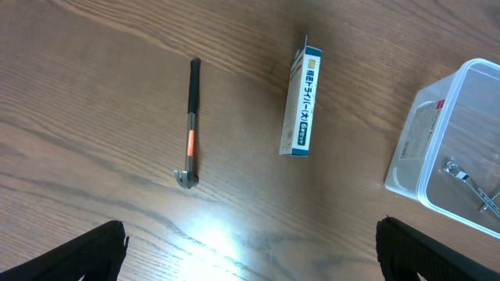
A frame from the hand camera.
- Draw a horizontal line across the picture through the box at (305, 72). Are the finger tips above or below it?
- Below
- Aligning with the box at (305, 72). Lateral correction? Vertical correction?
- 6.4 centimeters to the right, 1.1 centimeters up
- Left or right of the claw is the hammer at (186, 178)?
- Left
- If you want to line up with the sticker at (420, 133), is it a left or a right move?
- Right
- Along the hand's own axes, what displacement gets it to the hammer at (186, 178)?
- 8.3 centimeters to the left, 11.3 centimeters down, 19.8 centimeters forward
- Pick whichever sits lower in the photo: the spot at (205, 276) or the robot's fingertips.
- The spot at (205, 276)
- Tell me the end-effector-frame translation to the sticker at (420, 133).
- 22.4 centimeters to the right, 6.6 centimeters down, 23.4 centimeters forward
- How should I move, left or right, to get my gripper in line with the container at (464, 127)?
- Right
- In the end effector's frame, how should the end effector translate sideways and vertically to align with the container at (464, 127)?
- 32.7 centimeters to the right, 8.0 centimeters down
